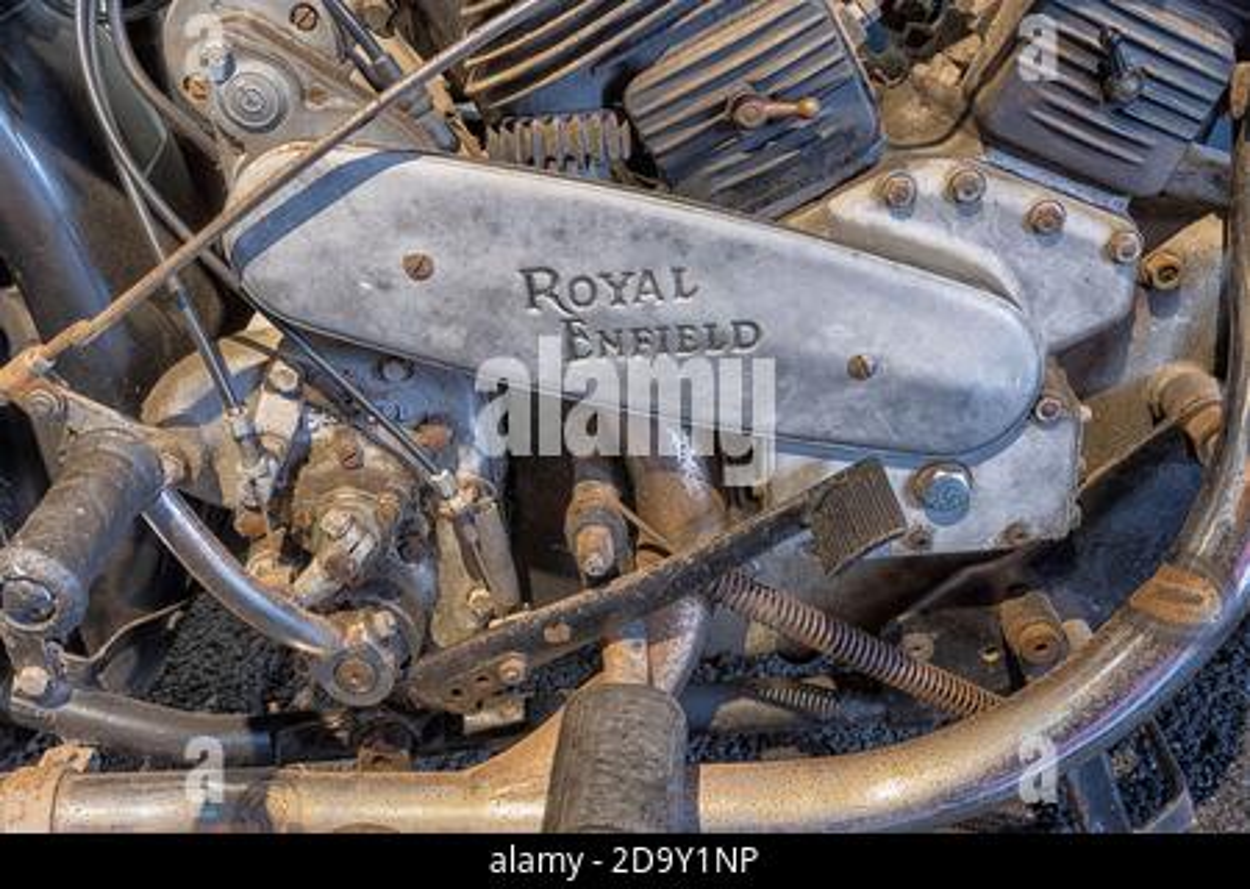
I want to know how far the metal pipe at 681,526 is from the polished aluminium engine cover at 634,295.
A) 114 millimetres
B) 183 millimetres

A)

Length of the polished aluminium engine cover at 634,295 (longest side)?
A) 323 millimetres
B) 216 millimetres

A)

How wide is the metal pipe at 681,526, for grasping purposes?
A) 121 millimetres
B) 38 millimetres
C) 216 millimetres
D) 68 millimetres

B)

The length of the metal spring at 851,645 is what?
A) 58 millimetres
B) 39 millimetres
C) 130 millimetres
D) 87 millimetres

C)

